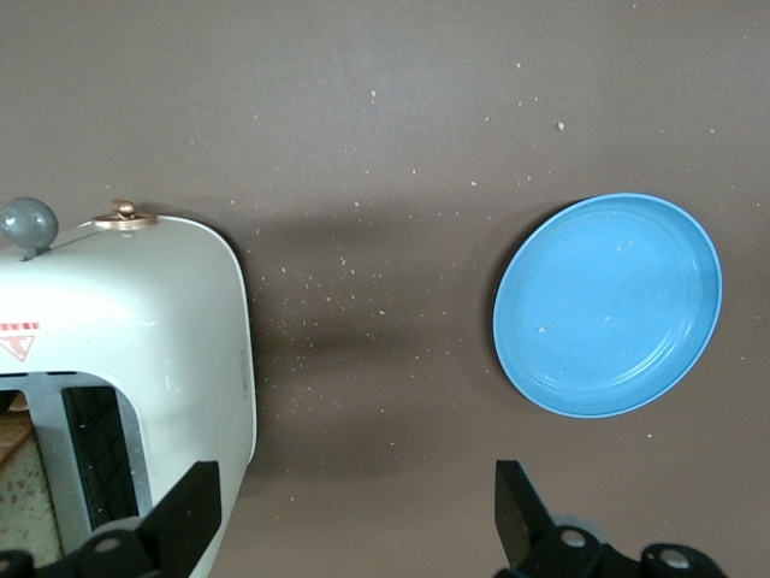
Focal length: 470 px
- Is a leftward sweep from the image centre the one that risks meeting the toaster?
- Yes
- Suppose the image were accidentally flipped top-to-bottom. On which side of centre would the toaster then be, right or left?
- Left
